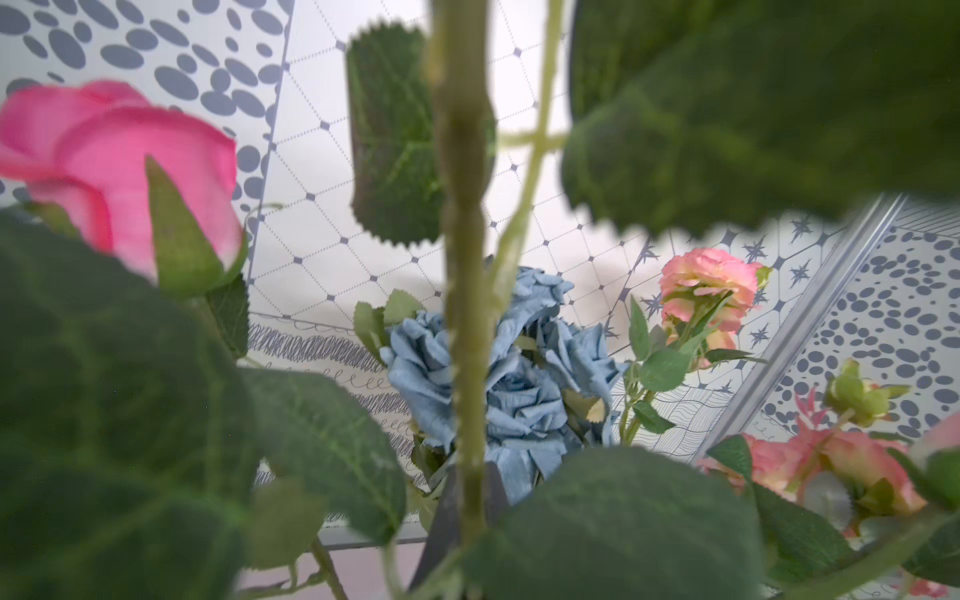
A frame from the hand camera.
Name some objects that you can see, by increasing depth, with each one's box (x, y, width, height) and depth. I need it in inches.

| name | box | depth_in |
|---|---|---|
| pink rose | [0, 81, 243, 202] | 3.2 |
| pink rose | [803, 432, 123, 83] | 7.6 |
| pink peony flower | [699, 434, 105, 66] | 8.0 |
| blue flower bouquet | [378, 267, 248, 237] | 8.3 |
| pink rose | [660, 248, 102, 74] | 11.3 |

